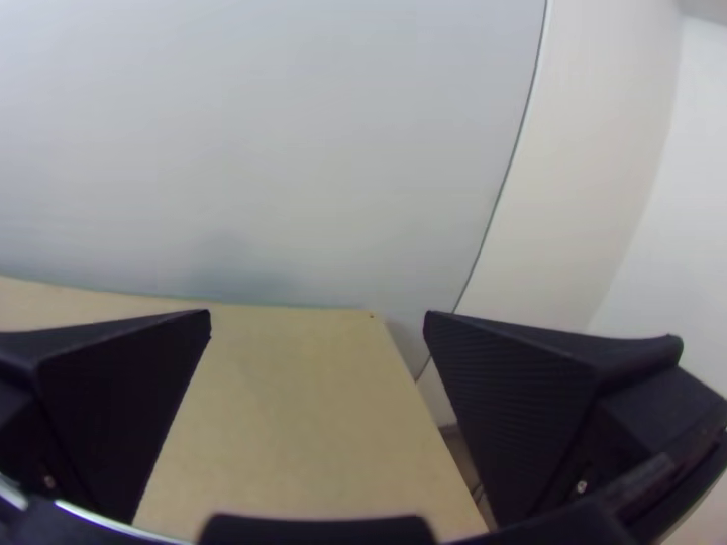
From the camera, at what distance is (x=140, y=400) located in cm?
6.3

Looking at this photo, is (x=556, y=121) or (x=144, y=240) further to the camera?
(x=556, y=121)

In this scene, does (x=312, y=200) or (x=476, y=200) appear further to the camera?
(x=476, y=200)

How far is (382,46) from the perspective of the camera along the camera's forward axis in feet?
1.564

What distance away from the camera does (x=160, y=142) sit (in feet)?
1.433

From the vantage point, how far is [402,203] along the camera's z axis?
2.145 ft

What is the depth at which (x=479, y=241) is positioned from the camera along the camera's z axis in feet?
2.591

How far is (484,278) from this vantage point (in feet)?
2.839

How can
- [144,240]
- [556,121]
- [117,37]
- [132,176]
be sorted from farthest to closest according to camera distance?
[556,121] → [144,240] → [132,176] → [117,37]

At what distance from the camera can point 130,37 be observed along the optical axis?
33.0 cm

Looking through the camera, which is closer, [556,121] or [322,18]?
[322,18]

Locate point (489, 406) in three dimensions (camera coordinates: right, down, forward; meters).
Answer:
(0.031, 0.033, 0.076)

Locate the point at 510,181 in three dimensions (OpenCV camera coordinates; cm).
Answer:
(34.0, -19.7, 72.2)

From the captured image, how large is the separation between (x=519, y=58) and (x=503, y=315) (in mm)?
719

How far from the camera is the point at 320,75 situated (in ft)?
1.547

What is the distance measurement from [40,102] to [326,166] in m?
0.510

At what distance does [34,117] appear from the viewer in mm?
318

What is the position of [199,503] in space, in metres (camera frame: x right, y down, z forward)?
(-0.161, 0.255, 0.280)

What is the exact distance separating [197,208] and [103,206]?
170mm

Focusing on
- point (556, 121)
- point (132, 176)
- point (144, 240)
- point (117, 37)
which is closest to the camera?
point (117, 37)

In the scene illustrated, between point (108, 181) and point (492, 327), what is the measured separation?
583 millimetres

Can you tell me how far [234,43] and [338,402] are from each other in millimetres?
541

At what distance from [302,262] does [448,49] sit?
1.586ft
